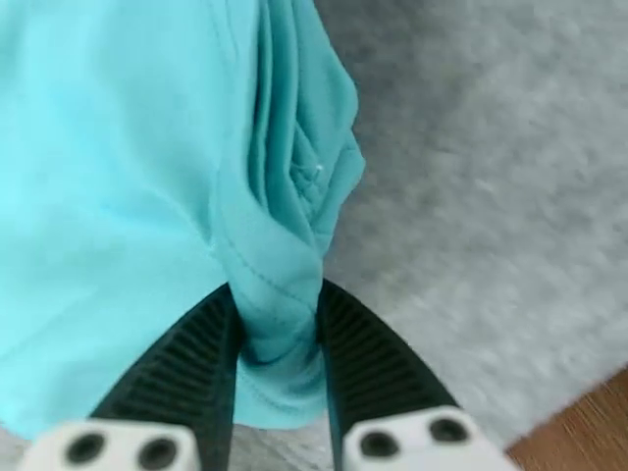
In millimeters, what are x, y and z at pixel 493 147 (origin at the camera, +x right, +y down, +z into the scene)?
(65, -29, 158)

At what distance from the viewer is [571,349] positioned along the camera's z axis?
0.602 ft

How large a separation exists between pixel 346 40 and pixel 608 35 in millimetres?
85

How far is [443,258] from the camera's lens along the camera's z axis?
0.565ft

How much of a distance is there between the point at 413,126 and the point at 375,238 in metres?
0.04

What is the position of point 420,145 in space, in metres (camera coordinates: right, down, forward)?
(0.040, -0.030, 0.158)

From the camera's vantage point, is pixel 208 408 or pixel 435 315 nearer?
pixel 208 408

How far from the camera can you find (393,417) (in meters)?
0.08

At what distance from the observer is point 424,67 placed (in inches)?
5.87

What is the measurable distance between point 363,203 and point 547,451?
5.84 inches

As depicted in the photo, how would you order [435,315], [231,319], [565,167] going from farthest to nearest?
1. [435,315]
2. [565,167]
3. [231,319]

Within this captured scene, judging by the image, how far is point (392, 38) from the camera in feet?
0.48

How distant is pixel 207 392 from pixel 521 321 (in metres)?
0.14

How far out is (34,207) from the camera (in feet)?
0.54

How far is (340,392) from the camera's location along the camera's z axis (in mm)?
90

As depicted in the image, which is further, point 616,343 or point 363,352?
point 616,343

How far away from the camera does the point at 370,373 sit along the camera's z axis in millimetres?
94
